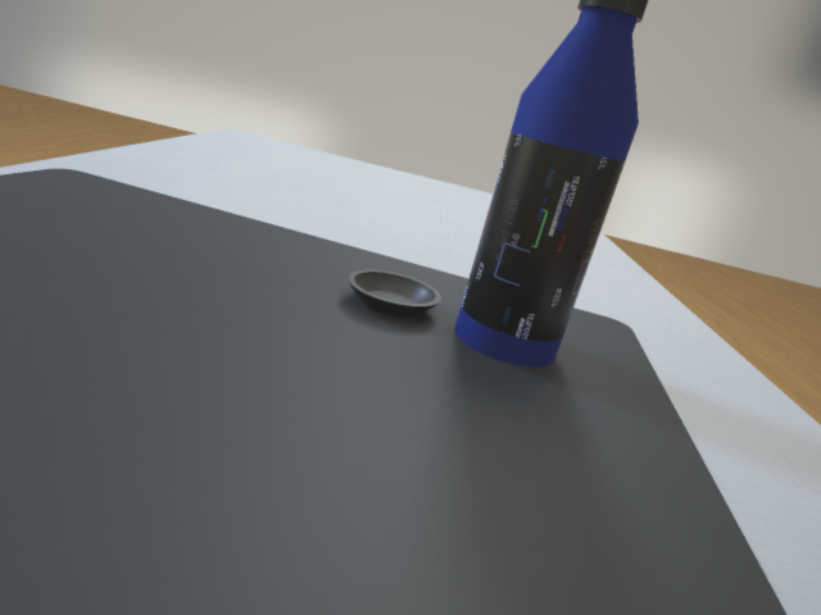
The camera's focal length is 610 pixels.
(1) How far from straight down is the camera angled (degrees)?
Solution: approximately 70 deg
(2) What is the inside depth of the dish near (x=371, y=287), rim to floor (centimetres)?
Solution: approximately 0.9 centimetres
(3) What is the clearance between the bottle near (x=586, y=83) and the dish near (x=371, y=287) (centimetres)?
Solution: approximately 1.2 centimetres
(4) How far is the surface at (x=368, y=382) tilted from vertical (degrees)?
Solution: approximately 90 deg
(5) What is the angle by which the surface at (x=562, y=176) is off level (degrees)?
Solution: approximately 90 deg
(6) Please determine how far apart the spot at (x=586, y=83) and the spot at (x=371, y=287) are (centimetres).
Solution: approximately 16.2 centimetres
